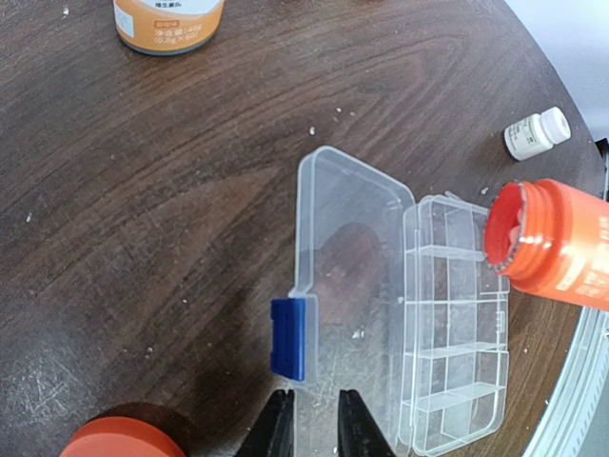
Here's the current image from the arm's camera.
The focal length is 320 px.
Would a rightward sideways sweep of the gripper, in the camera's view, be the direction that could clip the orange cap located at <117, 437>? no
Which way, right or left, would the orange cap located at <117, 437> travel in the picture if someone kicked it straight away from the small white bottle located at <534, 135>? left
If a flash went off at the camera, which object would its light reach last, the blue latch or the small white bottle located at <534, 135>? the small white bottle
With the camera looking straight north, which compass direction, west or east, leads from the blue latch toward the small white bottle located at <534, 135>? east
